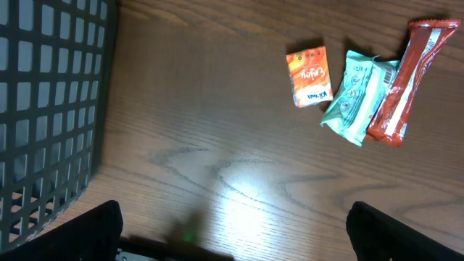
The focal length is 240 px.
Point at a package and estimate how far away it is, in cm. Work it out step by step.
Pixel: (308, 66)
Endpoints: (305, 50), (314, 104)
Size in the image = √((314 - 305)² + (104 - 50)²) = 55 px
True size ≈ 7.3 cm
Distance from the camera = focal length × true size / size in the image = 240 × 7.3 / 55 = 31.9 cm
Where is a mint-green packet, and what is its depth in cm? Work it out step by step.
Pixel: (370, 75)
Endpoints: (344, 136), (374, 57)
Size in the image = √((374 - 344)² + (136 - 57)²) = 85 px
True size ≈ 11.1 cm
Distance from the camera = focal length × true size / size in the image = 240 × 11.1 / 85 = 31.3 cm
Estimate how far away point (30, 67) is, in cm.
20.8
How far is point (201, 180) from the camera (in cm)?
39.7
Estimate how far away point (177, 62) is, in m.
0.364
